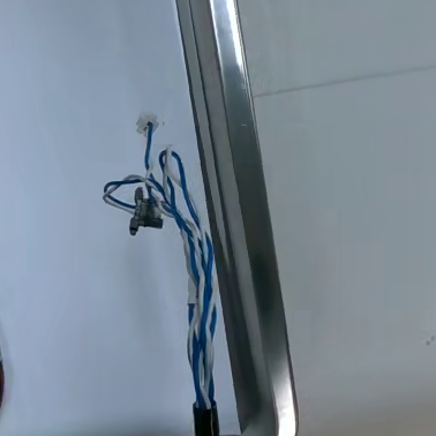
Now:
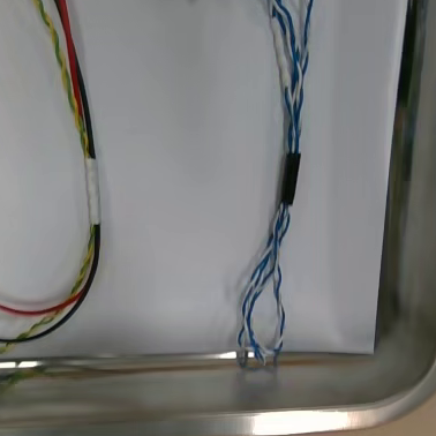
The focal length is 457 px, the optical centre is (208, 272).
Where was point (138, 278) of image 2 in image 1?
[39, 398]
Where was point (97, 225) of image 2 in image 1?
out of view
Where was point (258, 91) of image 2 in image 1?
[105, 246]
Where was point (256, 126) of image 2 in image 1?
[108, 271]
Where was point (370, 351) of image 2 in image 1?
[238, 434]
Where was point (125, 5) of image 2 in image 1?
out of view
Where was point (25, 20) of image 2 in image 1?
out of view
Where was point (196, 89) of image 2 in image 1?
[58, 252]
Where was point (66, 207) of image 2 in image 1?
out of view
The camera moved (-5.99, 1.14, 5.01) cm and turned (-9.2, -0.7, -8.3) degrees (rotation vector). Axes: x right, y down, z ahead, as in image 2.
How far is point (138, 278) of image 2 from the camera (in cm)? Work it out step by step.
In image 1: (39, 398)
Lens distortion: small
Corrected for the turn = (39, 398) rotated by (9.2, 0.7, 8.3) degrees = (39, 297)
Shift in x = 39 - 138 = -99 px
Pixels from centre = 39 - 208 = -169 px
Depth = (focal length * move right - pixels from centre * move ahead) / shift = (457 * (-5.99) - (-169) * 5.01) / (-99) = (-2737.43 - (-846.69)) / (-99) = -1890.74 / (-99) = 19.1 cm
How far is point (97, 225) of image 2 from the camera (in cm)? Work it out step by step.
In image 1: out of view, so can't triangulate
Depth by eye: about 17.6 cm
